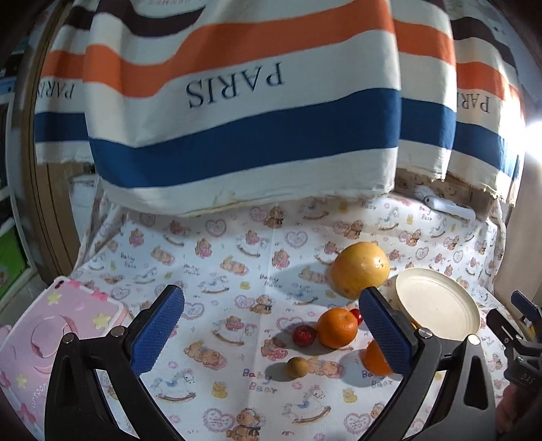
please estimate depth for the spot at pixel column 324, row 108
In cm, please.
around 20.2 cm
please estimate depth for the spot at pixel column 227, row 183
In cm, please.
around 24.4 cm
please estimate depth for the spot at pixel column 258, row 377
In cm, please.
around 17.3 cm
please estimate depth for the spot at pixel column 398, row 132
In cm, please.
around 17.3 cm
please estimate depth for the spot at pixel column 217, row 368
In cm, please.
around 17.7 cm
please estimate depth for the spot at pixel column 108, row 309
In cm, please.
around 20.7 cm
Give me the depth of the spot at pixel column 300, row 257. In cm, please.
around 34.7 cm
